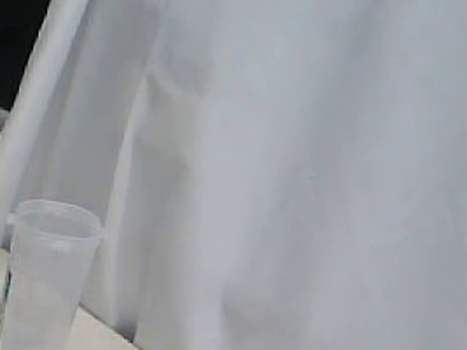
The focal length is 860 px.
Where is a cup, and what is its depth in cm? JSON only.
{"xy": [56, 237], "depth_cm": 78.5}
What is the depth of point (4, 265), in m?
1.056
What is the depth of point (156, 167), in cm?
97.2
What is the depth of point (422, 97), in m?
0.808
